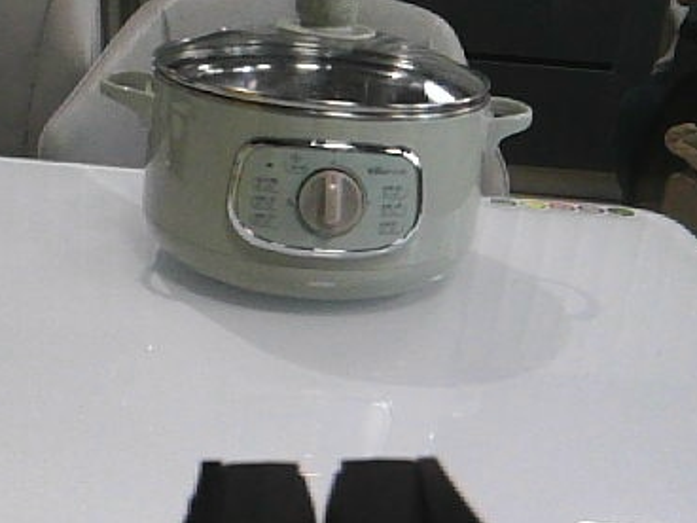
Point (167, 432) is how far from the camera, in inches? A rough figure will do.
19 inches
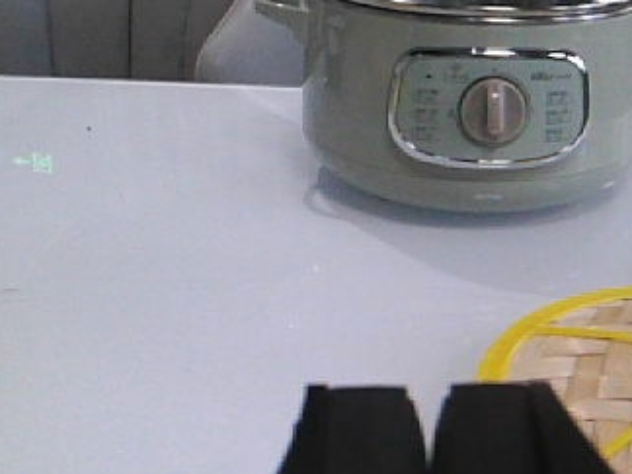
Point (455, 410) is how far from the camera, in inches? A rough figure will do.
4 inches
